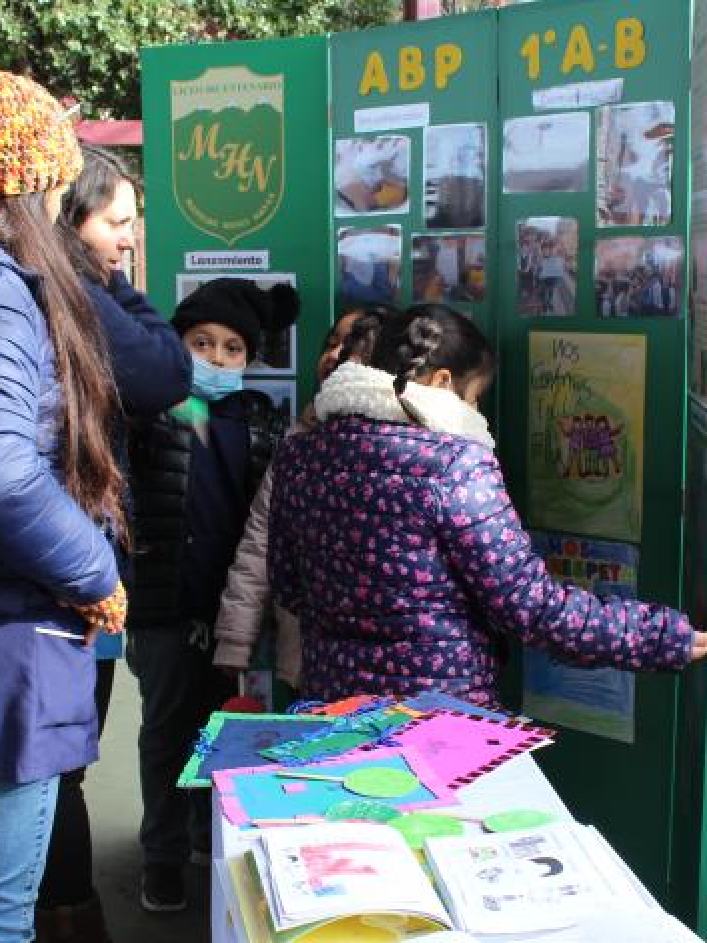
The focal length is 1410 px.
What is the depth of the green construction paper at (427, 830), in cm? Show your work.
Edge pixels: (388, 823), (467, 832)
True span: about 10.9 cm
Span in the image = sqrt((467 - 388)^2 + (832 - 823)^2) = 80 px
Depth = focal length * true span / span in the image = 1410 * 10.9 / 80 = 192.1 cm
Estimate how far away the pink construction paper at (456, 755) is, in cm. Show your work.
Edge pixels: (381, 745), (552, 733)
True span: about 27.4 cm
Span in the image = sqrt((552 - 381)^2 + (745 - 733)^2) = 171 px
Depth = focal length * true span / span in the image = 1410 * 27.4 / 171 = 225.9 cm
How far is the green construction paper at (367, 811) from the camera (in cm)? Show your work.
Edge pixels: (325, 811), (400, 814)
True span: about 10.6 cm
Span in the image = sqrt((400 - 325)^2 + (814 - 811)^2) = 75 px
Depth = focal length * true span / span in the image = 1410 * 10.6 / 75 = 199.3 cm
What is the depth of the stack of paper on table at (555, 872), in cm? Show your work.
Edge pixels: (425, 847), (658, 907)
True span: about 30.0 cm
Span in the image = sqrt((658 - 425)^2 + (907 - 847)^2) = 241 px
Depth = focal length * true span / span in the image = 1410 * 30.0 / 241 = 175.5 cm
